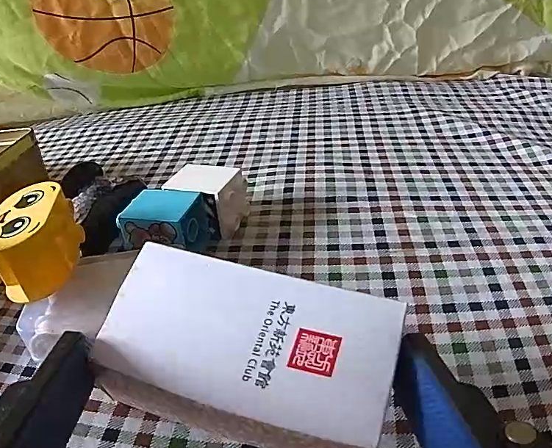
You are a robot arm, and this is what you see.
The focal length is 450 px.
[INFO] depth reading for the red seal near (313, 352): 10.3 cm
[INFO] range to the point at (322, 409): 9.4 cm
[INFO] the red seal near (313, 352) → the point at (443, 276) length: 13.4 cm
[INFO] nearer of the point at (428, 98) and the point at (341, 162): the point at (341, 162)
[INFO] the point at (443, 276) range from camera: 21.5 cm
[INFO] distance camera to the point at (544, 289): 19.7 cm
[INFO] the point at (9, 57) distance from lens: 42.6 cm
